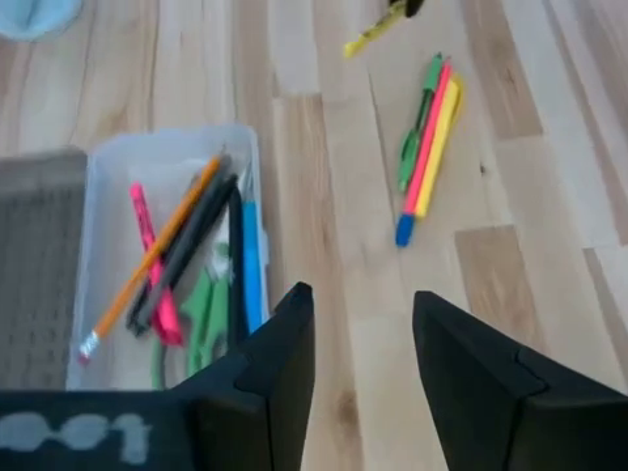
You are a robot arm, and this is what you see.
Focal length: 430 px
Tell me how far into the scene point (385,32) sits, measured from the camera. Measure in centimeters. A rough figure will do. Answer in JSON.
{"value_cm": 40}
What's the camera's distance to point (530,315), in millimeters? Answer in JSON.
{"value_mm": 292}
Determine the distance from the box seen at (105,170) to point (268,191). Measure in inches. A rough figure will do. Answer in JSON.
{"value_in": 5}
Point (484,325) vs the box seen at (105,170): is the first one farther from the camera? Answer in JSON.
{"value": false}
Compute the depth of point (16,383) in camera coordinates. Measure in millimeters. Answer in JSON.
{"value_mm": 316}
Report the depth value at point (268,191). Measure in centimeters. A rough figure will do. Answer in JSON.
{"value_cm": 35}
